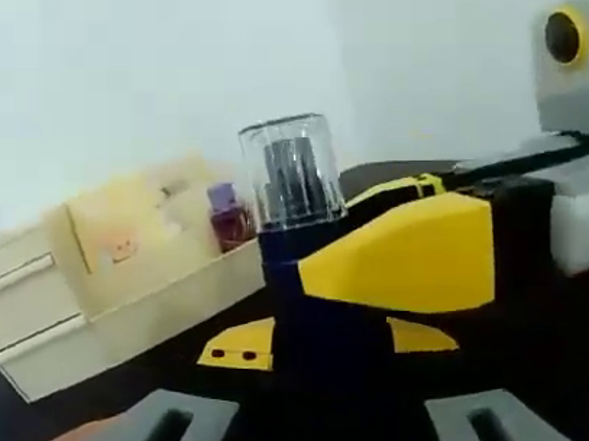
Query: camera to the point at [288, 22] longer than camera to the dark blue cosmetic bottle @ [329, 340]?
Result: Yep.
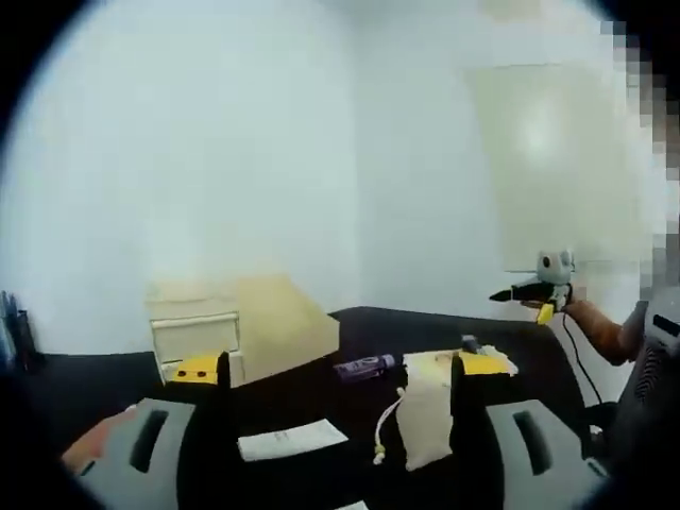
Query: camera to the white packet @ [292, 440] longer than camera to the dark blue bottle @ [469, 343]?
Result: Nope.
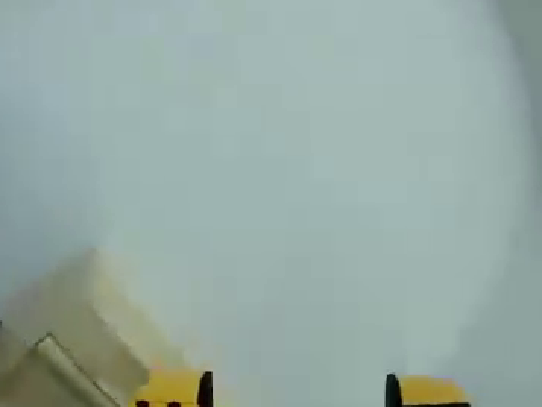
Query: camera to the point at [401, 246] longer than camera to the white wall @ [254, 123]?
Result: Yep.
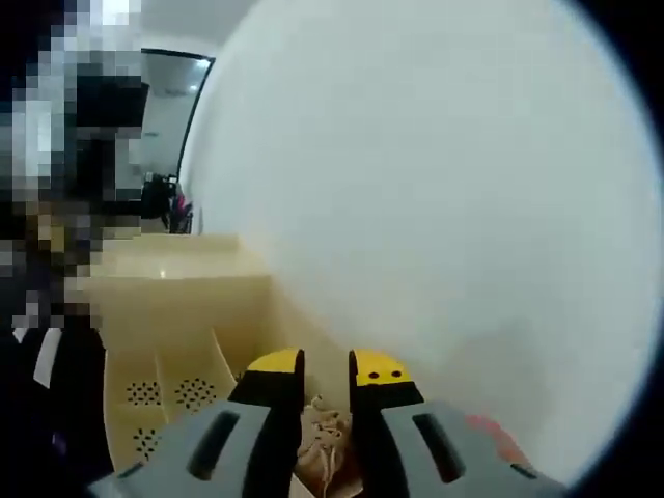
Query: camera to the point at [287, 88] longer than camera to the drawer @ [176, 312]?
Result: Yep.
